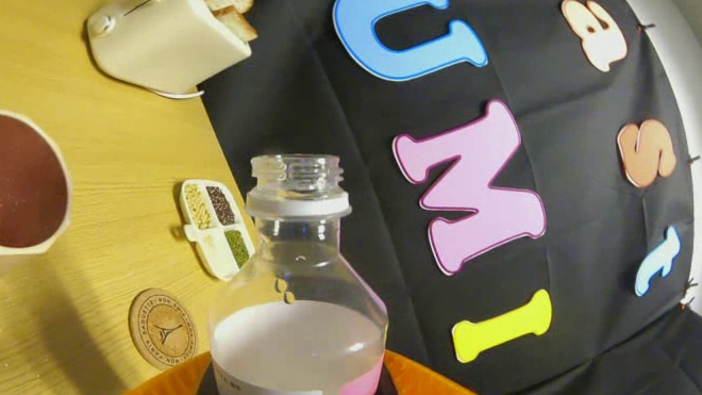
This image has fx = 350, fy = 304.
I need to know if the spot at [63, 239] is closer than 340 millimetres to the camera. Answer yes or no.
Yes
What's the z-distance of the spot at [416, 267] from the camera? Reply in plain English.
Along the camera's viewing axis, the spot at [416, 267] is 732 millimetres out.
How far off is the spot at [461, 324] from whoever took this picture? Reply in plain English.
Seen from the camera, the spot at [461, 324] lies at a depth of 750 millimetres.
Find which of the spot at [127, 78] and the spot at [34, 352] lies farther from the camera. Reply in plain English.
Seen from the camera, of the spot at [127, 78] and the spot at [34, 352] the further one is the spot at [127, 78].
How far is the spot at [219, 361] from me, looking through this camera? Reply in plain English.
The camera is separated from the spot at [219, 361] by 92 millimetres.
How far away from the viewer does the spot at [293, 209] sit? Reply in plain English.
The estimated depth of the spot at [293, 209] from the camera is 94 millimetres.
